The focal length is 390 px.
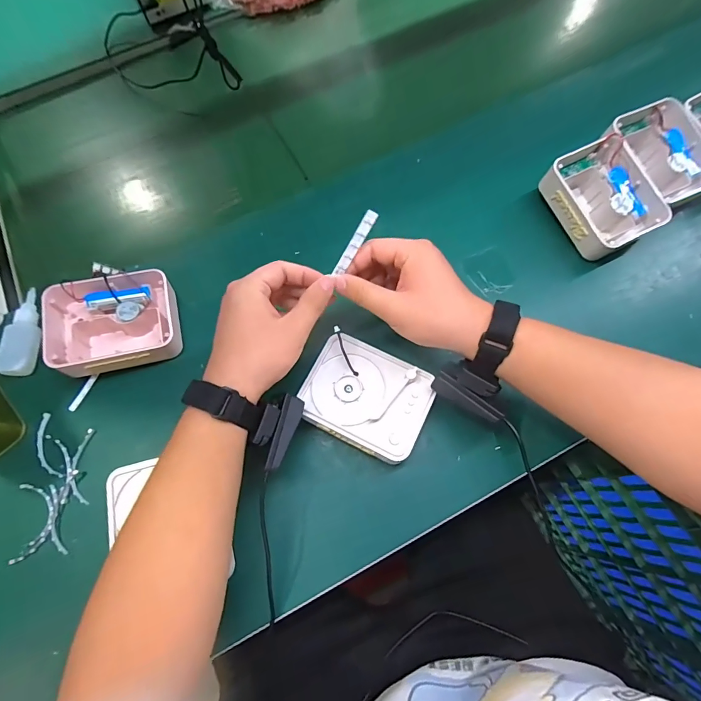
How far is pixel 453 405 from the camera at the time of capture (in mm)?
434

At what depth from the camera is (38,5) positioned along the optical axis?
681mm

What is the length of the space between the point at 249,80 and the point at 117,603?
83.7cm

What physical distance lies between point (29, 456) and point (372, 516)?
0.372 m

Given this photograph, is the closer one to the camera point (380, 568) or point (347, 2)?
point (380, 568)

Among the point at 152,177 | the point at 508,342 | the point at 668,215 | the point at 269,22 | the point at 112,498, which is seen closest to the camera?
the point at 508,342

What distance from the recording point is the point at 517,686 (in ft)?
1.059

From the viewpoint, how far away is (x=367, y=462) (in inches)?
16.26

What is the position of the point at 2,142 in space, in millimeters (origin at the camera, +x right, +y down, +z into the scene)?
(-566, -338, 627)

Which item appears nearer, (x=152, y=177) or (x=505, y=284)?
(x=505, y=284)

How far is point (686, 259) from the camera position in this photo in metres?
0.485

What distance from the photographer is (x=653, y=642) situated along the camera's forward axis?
500mm

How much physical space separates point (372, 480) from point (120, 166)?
78.1 cm

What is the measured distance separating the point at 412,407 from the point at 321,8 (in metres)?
0.731

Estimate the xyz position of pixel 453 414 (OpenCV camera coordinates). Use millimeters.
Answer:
(115, 72, 430)

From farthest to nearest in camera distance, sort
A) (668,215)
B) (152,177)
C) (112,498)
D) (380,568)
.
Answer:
(152,177), (380,568), (668,215), (112,498)

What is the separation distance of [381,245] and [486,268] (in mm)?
190

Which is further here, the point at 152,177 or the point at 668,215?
the point at 152,177

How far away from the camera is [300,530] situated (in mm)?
383

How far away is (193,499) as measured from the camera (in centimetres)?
28.9

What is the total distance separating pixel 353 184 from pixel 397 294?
0.372 meters

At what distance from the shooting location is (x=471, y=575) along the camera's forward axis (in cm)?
56.9

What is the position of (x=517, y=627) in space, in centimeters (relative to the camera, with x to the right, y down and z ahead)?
(22.5, 37.4, 51.7)
